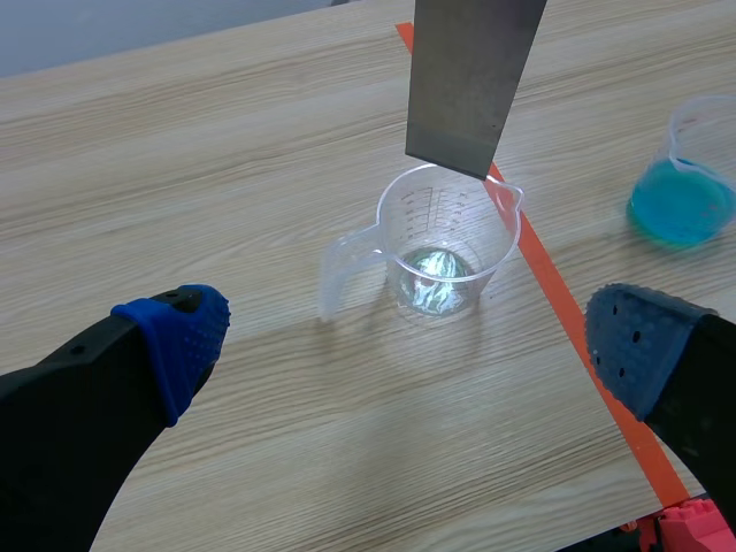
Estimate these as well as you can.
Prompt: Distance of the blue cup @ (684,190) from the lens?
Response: 33 cm

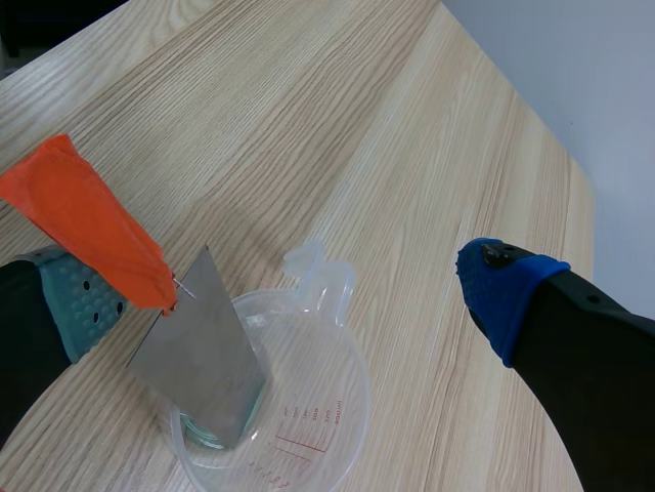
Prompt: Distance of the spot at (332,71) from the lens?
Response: 39 cm

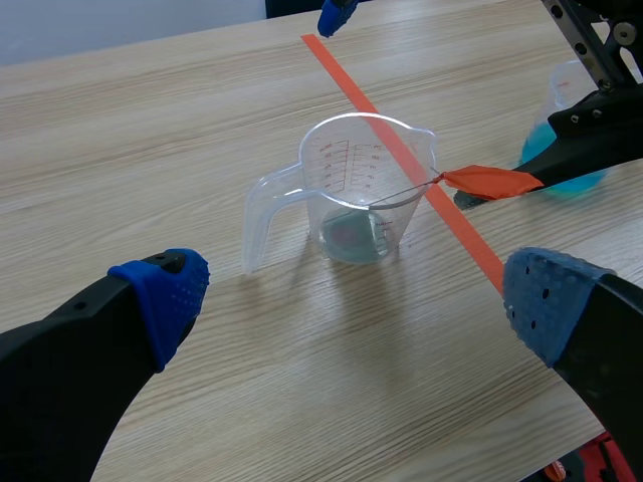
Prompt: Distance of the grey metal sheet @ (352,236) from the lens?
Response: 28 cm

